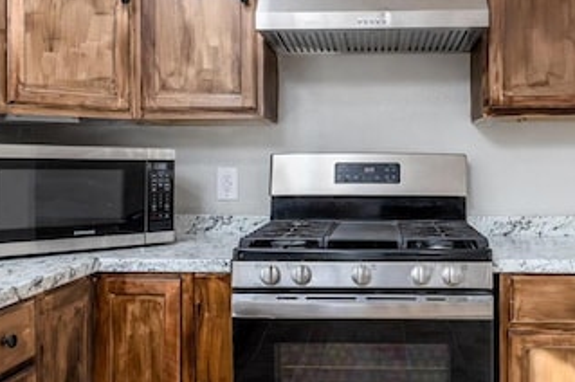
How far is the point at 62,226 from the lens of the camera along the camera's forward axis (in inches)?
85.7

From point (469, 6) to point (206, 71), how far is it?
0.93 meters

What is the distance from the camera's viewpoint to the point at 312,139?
2.62 metres

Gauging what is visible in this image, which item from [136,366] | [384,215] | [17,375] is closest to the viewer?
[17,375]

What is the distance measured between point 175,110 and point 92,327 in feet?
2.58

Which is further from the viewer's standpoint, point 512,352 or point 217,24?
point 217,24

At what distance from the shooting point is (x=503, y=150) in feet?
8.19

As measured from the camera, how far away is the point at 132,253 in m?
2.18

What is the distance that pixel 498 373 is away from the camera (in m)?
1.91

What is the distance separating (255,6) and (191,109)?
16.7 inches

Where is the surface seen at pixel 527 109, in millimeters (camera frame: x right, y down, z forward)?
(830, -284, 2148)

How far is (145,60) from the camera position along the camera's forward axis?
2.35 m

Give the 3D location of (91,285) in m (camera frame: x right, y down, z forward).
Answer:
(-0.59, 0.29, 2.05)

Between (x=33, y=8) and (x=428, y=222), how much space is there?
1.52 metres

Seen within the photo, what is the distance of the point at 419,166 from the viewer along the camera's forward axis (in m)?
2.45

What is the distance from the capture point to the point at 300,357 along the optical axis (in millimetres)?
1928

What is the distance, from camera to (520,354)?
189cm

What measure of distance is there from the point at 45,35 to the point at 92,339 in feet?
3.24

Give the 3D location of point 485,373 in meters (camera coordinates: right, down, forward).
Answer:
(0.59, 0.54, 1.85)

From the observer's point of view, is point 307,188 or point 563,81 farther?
point 307,188

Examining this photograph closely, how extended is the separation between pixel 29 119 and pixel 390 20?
129 cm

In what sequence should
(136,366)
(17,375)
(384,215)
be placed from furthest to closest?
(384,215), (136,366), (17,375)
